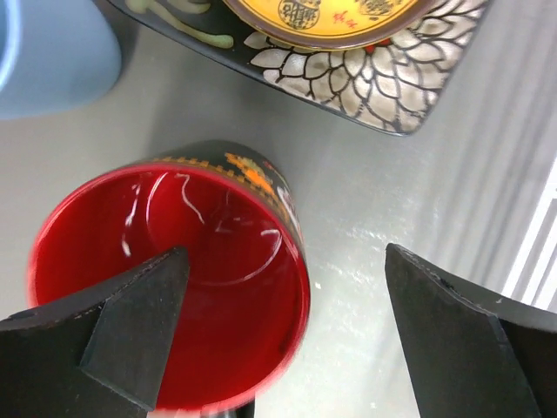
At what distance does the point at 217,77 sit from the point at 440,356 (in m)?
0.187

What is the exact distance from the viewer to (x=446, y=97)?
0.211m

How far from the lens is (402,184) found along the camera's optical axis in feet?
0.741

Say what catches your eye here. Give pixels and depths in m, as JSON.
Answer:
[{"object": "floral plate", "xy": [374, 83], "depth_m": 0.193}, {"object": "amber plate", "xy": [322, 17], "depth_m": 0.185}, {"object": "red-lined mug", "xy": [200, 261], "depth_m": 0.223}]

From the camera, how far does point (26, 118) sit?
0.214 metres

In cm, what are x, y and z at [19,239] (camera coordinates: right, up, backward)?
(-18.4, -2.1, -23.5)

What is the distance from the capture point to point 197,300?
0.679ft

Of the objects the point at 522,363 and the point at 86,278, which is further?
the point at 86,278

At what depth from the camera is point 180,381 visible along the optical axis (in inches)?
5.77

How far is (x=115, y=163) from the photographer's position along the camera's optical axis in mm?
221

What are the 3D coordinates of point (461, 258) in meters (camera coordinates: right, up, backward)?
(0.127, -0.035, -0.240)

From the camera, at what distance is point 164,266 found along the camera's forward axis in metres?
0.123

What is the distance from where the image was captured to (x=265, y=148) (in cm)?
21.9

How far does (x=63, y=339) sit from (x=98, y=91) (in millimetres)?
164

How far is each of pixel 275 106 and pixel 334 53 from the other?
0.152 ft

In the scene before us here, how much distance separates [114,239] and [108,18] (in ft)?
0.428

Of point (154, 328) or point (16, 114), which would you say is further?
point (16, 114)

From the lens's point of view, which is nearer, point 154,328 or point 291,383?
point 154,328
